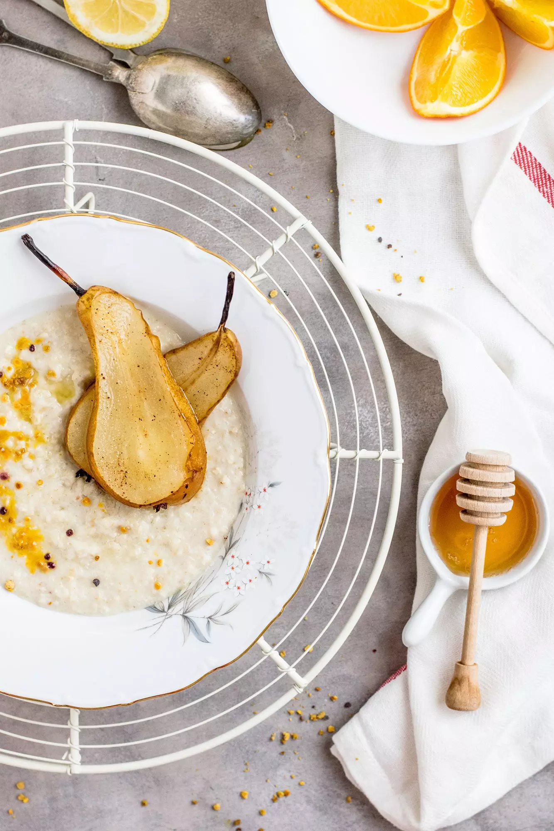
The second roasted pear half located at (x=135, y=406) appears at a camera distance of 41.1 cm.
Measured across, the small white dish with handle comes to 5.3 cm.
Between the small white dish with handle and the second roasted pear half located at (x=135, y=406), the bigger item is the second roasted pear half.
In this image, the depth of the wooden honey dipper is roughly 43.6 cm.
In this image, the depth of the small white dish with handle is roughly 46.3 cm.
